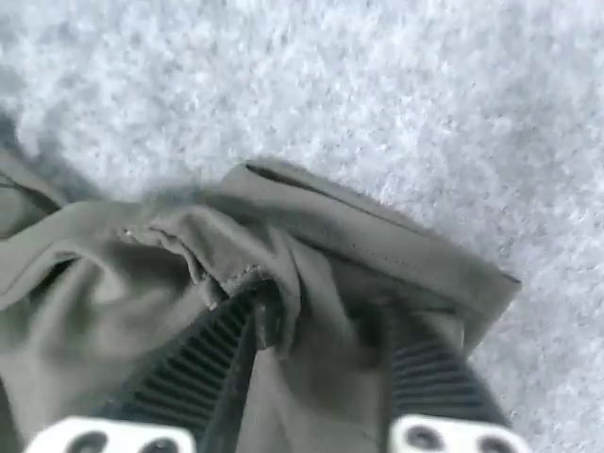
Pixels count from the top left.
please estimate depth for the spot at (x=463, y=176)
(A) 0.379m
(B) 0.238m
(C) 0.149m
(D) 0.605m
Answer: (C)
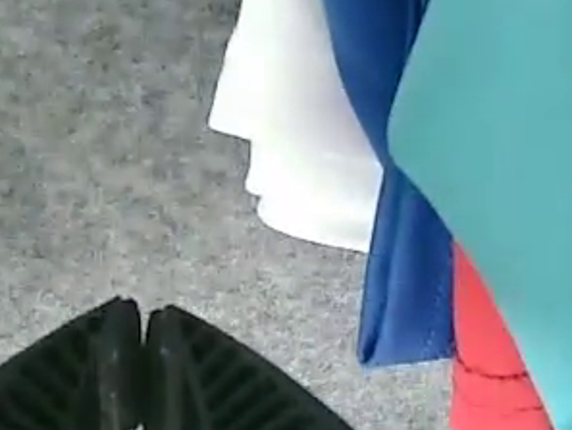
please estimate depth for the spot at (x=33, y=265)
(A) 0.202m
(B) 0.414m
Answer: (A)
